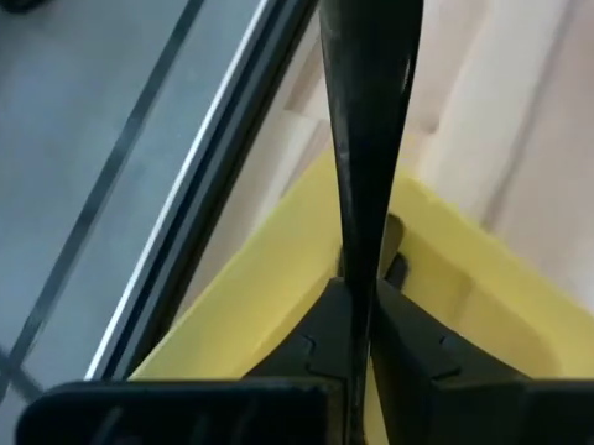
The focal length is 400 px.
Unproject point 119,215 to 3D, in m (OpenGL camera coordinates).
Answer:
(-0.600, 0.023, -1.400)

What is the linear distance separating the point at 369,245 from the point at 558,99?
152 millimetres

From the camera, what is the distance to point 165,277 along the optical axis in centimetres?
22.3

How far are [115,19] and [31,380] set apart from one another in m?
1.374

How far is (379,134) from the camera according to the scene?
8.0cm

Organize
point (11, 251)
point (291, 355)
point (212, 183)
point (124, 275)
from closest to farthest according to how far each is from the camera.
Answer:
1. point (291, 355)
2. point (212, 183)
3. point (124, 275)
4. point (11, 251)

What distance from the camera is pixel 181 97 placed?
1.412m

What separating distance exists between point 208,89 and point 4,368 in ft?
3.952

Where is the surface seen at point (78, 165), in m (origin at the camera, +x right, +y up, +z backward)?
(-0.805, 0.213, -1.534)

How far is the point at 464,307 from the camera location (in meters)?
0.174

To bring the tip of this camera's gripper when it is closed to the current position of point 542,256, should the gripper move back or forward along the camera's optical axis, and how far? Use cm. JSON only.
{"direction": "forward", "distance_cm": 5.9}

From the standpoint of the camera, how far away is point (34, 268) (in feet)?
4.940

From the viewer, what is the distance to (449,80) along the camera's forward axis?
0.201m

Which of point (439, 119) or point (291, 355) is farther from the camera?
point (439, 119)

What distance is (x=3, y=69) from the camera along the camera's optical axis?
1848 mm

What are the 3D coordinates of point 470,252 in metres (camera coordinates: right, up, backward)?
(0.080, -0.014, -0.178)

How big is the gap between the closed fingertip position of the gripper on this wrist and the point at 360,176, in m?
0.039

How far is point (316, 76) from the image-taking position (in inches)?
9.11

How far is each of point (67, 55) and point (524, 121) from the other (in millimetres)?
1956

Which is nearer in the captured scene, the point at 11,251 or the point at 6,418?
the point at 6,418

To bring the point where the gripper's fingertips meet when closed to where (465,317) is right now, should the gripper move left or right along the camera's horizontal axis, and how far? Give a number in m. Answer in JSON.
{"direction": "right", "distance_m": 0.058}

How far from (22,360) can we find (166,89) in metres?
1.061

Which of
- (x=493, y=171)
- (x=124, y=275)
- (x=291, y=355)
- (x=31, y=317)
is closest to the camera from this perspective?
(x=291, y=355)

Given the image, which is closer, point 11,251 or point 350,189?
point 350,189

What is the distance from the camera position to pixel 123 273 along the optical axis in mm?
1336

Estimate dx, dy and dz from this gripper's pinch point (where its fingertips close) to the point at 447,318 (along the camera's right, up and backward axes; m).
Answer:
(0.050, -0.023, -0.068)

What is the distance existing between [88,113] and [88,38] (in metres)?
0.344
